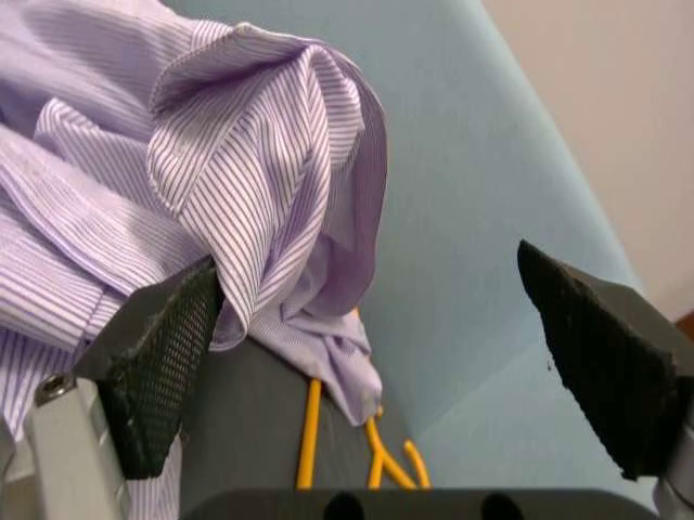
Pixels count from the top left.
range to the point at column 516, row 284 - 0.491 metres
